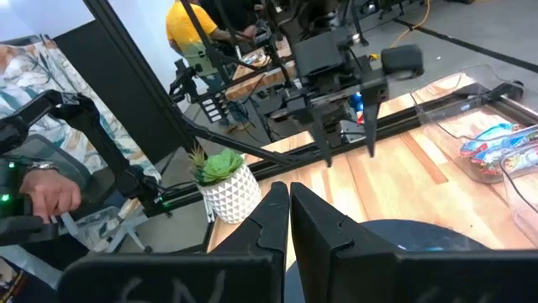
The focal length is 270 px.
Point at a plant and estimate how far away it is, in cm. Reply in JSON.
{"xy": [213, 169], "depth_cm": 62.9}
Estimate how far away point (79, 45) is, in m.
2.768
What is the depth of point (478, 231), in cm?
41.9
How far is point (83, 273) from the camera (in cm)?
3.3
